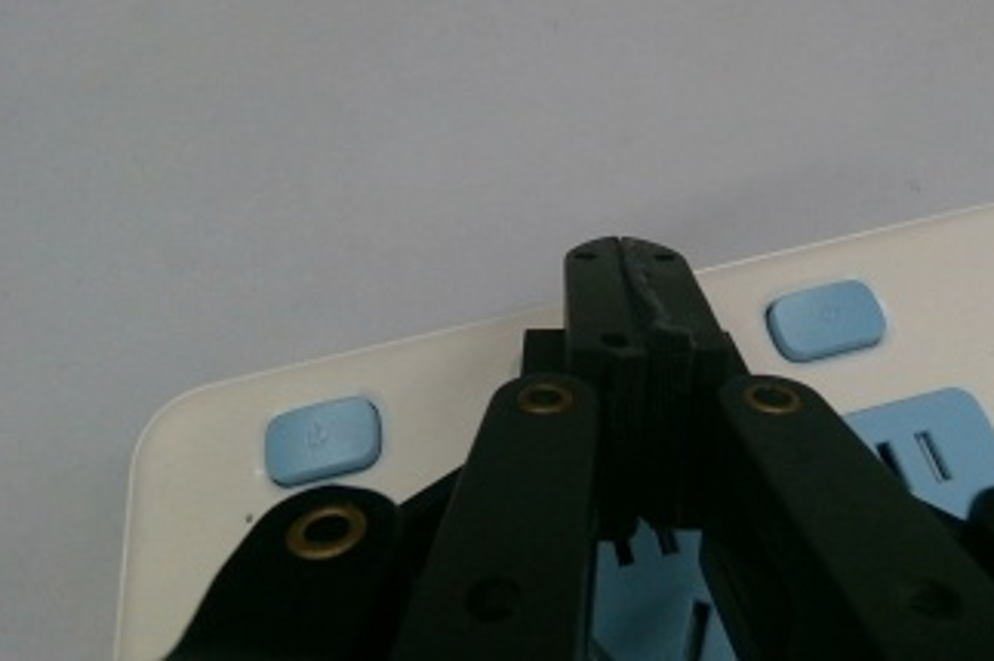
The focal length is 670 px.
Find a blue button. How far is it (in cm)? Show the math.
Position in the image: (324, 438)
Edges: (266, 453), (380, 427)
Size in the image = √((380 − 266)² + (453 − 427)²) = 117 px
Real size ≈ 1.8 cm
Depth = focal length × real size / size in the image = 670 × 1.8 / 117 = 10.3 cm
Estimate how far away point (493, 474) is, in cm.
6.1
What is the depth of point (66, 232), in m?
0.168
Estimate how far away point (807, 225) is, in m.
0.154
